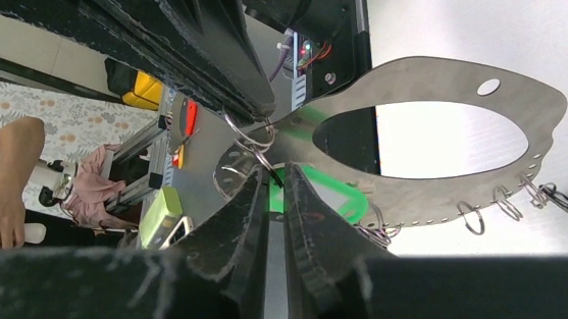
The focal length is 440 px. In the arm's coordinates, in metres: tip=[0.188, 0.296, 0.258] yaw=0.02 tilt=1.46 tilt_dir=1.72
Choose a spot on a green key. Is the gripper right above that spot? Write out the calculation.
Green key: pixel (351, 205)
Spot straight below the gripper: (566, 266)
Offset right in the image ≈ -0.016 m
Offset up in the image ≈ 0.005 m
Image right, in the arm's axes = (cos(yaw), sin(yaw)) = (cos(0.02), sin(0.02)) = (1.000, 0.020)
Image up, in the arm's axes = (-sin(yaw), cos(yaw)) = (-0.020, 1.000)
Move = offset right × image right + offset up × image up = -0.016 × (1.000, 0.020) + 0.005 × (-0.020, 1.000) = (-0.016, 0.005) m
Target = tip + move = (0.188, 0.296) + (-0.016, 0.005) = (0.172, 0.301) m
Length of the move = √((-0.016)² + 0.005²) = 0.017 m
Lined up (within 0.02 m)? 0.017 < 0.02, so yes
